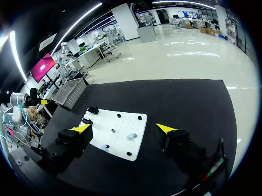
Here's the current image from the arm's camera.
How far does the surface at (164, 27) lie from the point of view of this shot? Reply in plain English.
The surface at (164, 27) appears at a camera distance of 433.0cm.
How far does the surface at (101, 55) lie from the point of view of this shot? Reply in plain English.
The surface at (101, 55) appears at a camera distance of 377.3cm.
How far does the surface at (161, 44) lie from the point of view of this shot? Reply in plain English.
The surface at (161, 44) appears at a camera distance of 255.3cm.
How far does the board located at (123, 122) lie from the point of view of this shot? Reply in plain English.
The board located at (123, 122) appears at a camera distance of 29.1cm.
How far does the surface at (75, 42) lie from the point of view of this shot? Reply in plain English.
The surface at (75, 42) appears at a camera distance of 455.5cm.
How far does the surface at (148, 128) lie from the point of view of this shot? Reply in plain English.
The surface at (148, 128) appears at a camera distance of 24.8cm.
